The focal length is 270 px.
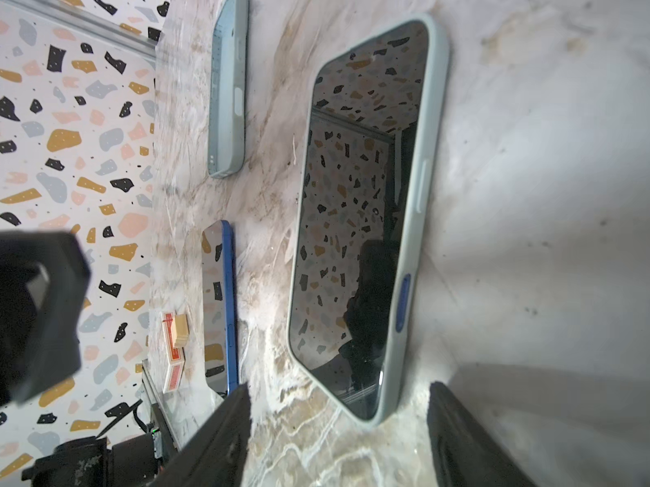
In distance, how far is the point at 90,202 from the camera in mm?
653

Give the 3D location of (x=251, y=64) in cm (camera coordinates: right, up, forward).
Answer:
(-6.1, 14.1, 23.4)

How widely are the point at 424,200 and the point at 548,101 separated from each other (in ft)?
0.140

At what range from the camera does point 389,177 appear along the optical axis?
4.07 inches

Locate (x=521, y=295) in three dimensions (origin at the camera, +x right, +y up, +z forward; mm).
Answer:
(57, -14, 77)

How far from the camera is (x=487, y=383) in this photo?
84 millimetres

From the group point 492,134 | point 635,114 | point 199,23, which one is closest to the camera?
point 635,114

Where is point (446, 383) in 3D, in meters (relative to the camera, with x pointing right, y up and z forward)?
(0.043, -0.046, 0.094)

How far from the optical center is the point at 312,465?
153 millimetres

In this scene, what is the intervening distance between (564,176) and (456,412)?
0.220 ft

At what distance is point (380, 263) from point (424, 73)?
6.5cm

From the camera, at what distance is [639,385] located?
5.9 cm

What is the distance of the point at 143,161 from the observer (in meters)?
0.710

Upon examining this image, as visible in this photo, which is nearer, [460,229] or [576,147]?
[576,147]

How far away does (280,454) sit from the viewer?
18.1 centimetres

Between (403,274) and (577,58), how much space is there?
7.3cm

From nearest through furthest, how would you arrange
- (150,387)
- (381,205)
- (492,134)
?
1. (492,134)
2. (381,205)
3. (150,387)

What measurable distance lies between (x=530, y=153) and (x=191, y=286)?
0.379 meters

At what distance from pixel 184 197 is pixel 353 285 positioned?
373 mm

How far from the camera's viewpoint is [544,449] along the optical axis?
7.2 centimetres

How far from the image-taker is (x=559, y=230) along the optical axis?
7.0 cm
